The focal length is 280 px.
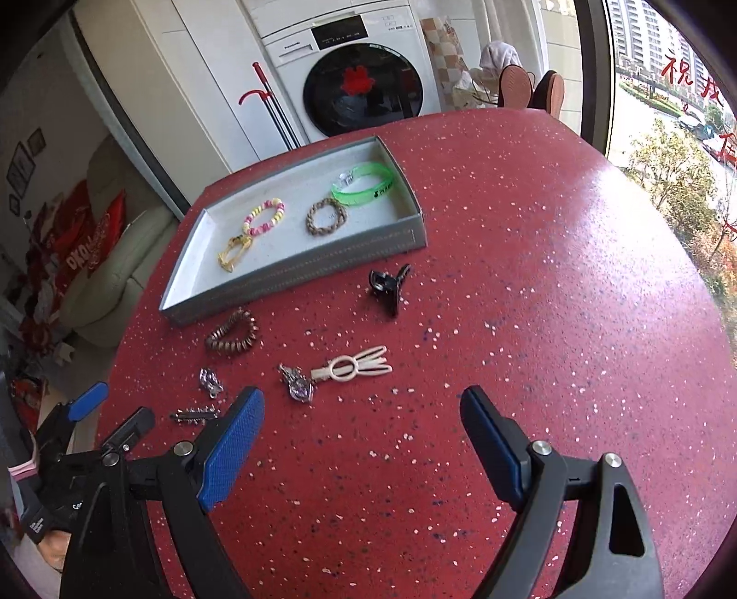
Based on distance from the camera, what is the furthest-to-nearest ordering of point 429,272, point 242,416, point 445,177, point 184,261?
point 184,261
point 445,177
point 429,272
point 242,416

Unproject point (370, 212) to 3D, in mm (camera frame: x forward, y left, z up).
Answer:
(283, -10, 107)

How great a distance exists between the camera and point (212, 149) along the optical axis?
810 millimetres

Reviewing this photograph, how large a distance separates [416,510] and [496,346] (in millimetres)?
116

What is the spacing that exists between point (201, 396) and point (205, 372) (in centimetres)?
2.4

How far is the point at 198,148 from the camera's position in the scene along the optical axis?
31.07 inches

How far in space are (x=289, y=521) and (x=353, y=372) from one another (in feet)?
0.375

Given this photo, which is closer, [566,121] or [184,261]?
[184,261]

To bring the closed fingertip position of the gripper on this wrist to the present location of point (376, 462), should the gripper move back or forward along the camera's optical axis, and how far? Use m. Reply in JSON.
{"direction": "forward", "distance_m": 0.027}

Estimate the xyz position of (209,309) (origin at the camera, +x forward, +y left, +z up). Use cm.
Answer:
(26.5, 15.7, 0.5)

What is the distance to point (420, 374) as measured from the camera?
18.0 centimetres

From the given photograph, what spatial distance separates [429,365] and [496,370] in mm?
45

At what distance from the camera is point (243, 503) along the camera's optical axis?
0.159 metres

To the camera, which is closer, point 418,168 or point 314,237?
point 314,237

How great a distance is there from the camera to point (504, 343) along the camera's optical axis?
0.567ft

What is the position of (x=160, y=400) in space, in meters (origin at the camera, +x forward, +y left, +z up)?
(0.236, 0.213, -0.091)

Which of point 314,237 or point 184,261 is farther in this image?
point 184,261

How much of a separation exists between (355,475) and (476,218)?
0.780ft

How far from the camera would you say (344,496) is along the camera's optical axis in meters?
0.149

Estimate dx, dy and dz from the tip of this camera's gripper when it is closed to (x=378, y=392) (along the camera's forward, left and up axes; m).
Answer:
(0.053, -0.011, -0.015)

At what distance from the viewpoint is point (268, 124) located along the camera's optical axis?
1.006 meters

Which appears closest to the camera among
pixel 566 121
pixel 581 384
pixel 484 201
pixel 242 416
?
pixel 242 416

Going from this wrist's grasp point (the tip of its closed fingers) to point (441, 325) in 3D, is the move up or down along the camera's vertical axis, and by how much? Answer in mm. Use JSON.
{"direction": "up", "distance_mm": 29}

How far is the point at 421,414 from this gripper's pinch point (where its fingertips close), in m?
0.058

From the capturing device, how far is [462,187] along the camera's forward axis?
0.274 metres

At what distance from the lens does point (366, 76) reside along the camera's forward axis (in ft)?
2.722

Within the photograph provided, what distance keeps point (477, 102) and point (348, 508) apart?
110.3 cm
